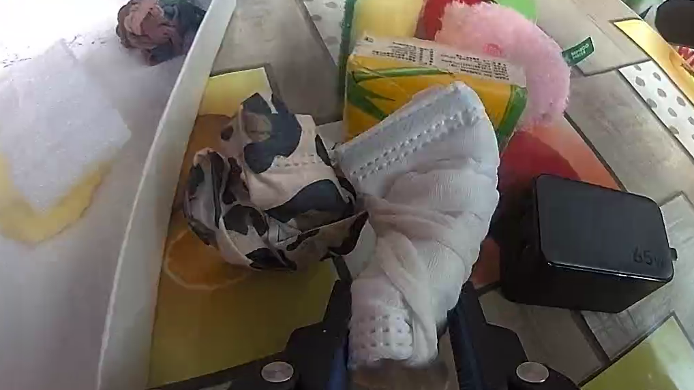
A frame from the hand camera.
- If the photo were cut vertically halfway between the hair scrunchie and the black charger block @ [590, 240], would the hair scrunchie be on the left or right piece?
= left
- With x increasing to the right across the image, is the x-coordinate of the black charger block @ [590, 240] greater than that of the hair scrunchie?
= yes
